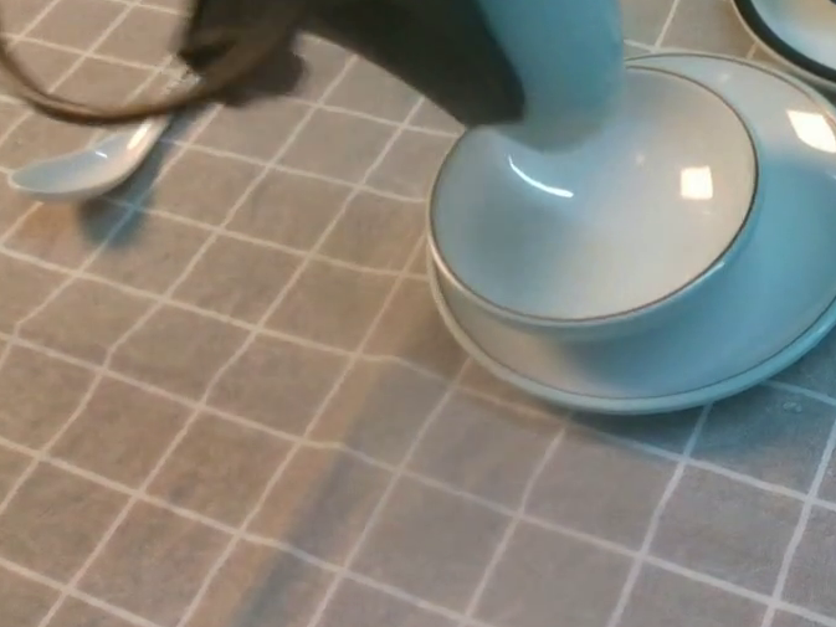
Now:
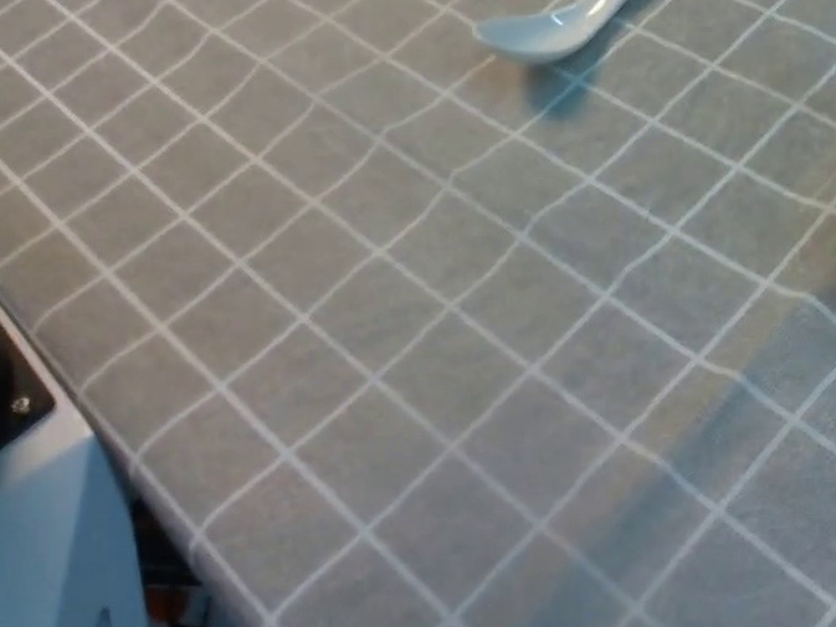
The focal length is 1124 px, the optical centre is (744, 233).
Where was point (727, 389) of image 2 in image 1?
[332, 460]
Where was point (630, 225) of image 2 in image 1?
[213, 334]
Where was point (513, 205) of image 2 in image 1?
[88, 342]
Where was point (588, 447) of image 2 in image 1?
[207, 551]
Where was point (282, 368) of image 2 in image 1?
out of view
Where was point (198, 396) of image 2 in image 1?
out of view
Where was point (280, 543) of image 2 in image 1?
out of view
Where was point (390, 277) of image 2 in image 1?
out of view
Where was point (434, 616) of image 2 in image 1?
out of view
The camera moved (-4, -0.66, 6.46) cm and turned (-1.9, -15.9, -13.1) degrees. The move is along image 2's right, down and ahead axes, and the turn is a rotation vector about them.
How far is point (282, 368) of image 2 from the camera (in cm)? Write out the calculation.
Match in image 1: out of view, so can't triangulate
Estimated depth ≈ 43.5 cm
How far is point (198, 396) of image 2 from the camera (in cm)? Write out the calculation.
Match in image 1: out of view, so can't triangulate
Estimated depth ≈ 43.4 cm
